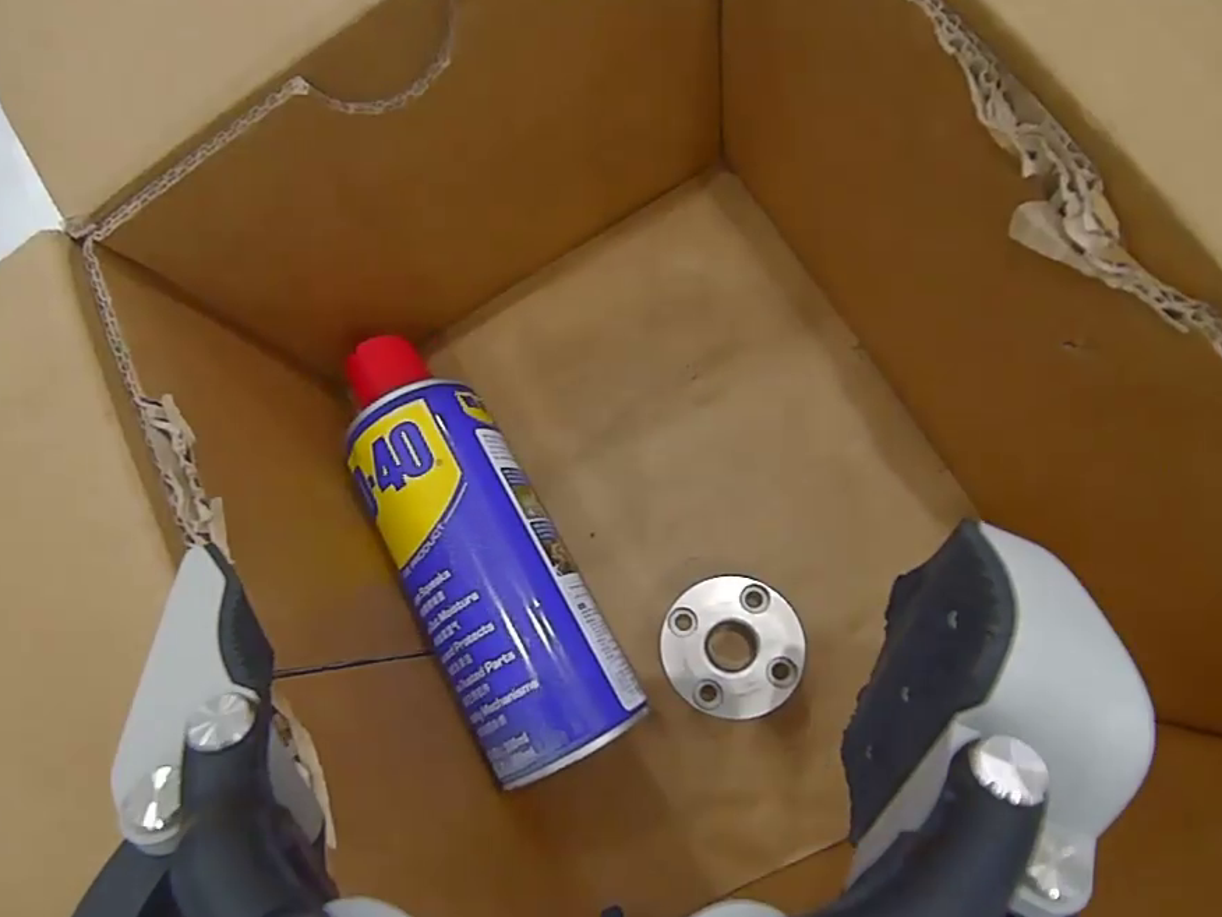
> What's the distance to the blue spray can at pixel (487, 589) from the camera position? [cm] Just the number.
24.5
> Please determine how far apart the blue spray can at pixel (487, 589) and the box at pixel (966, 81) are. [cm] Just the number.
20.6
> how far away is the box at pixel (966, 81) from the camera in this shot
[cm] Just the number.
15.1
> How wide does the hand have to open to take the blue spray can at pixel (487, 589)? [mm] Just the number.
62
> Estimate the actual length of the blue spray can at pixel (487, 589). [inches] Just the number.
7.7
